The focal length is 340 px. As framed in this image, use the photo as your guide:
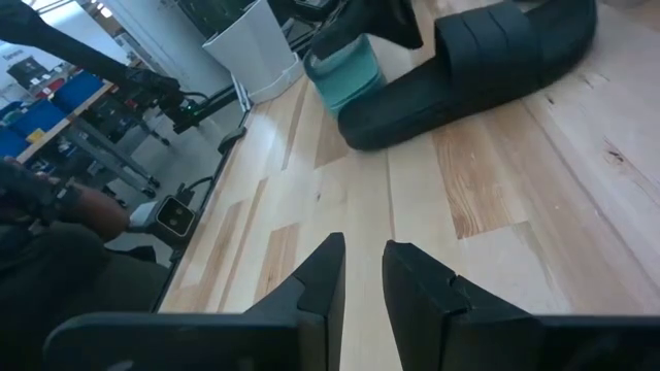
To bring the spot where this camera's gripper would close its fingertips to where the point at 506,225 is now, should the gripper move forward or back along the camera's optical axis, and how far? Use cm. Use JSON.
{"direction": "forward", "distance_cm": 10.1}

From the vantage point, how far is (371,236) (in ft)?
0.869

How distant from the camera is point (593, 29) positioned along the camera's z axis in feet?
0.859

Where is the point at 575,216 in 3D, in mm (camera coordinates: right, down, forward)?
(141, 18, 190)

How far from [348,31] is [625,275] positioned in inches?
9.41

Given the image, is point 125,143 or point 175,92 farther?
point 125,143

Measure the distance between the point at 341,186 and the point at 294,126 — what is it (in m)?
0.192

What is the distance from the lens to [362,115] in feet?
1.140

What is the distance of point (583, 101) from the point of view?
0.794 ft

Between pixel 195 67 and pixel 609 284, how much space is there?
413.4cm

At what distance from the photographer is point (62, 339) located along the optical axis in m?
0.036

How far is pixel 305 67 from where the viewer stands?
49.8 cm

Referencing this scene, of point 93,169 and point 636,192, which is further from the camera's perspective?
point 93,169

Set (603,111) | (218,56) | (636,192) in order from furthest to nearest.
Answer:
(218,56)
(603,111)
(636,192)

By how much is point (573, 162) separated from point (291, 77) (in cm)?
50.0

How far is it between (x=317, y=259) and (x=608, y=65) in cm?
29.5

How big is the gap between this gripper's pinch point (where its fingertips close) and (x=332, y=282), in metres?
0.040

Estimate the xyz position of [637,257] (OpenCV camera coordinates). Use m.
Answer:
(0.151, 0.035, 0.162)

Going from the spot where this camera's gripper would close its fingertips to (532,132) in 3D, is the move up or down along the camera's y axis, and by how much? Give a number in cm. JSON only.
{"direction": "up", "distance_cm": 5.9}

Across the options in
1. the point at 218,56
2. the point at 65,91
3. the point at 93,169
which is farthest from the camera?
the point at 93,169

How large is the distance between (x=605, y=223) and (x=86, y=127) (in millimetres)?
3531

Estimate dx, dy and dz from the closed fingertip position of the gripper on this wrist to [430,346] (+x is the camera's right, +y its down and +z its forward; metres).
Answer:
(0.010, 0.014, -0.042)

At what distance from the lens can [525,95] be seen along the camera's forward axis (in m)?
0.277

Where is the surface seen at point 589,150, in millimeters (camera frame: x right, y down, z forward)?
(167, -23, 213)

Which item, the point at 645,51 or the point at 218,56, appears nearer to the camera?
the point at 645,51

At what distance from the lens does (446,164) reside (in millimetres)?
274

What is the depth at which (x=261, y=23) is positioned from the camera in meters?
0.562
